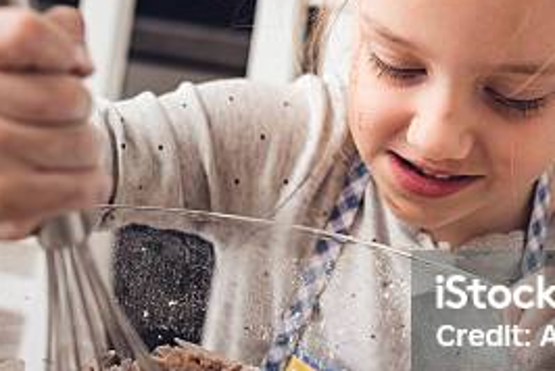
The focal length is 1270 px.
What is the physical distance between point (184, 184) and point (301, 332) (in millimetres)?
233

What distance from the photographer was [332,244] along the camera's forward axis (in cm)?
55

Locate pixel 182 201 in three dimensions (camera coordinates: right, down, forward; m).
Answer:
(-0.06, 0.01, 0.79)

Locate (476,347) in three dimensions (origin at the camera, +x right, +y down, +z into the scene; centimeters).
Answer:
(8, 6, 50)

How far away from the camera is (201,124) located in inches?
30.7

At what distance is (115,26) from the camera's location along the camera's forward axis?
918 mm

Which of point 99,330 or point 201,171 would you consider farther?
point 201,171

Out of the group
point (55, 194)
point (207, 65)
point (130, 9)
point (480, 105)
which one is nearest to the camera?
point (55, 194)

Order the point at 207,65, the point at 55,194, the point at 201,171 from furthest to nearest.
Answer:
the point at 207,65
the point at 201,171
the point at 55,194

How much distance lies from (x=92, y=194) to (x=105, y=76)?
516 millimetres

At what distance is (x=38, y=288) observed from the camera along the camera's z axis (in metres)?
0.55

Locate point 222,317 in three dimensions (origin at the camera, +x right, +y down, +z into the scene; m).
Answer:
(-0.02, 0.06, 0.56)

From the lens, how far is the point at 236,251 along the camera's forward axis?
551mm

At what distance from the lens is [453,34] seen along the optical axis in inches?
23.4

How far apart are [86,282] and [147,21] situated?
103 cm

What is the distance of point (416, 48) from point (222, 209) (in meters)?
0.25

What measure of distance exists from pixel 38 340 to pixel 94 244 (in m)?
0.05

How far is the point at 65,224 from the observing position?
0.40 metres

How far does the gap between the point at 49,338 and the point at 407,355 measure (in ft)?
0.53

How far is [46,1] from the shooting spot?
176 centimetres

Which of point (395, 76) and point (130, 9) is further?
point (130, 9)

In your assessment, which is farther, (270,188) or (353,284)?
(270,188)

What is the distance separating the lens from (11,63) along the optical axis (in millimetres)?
388
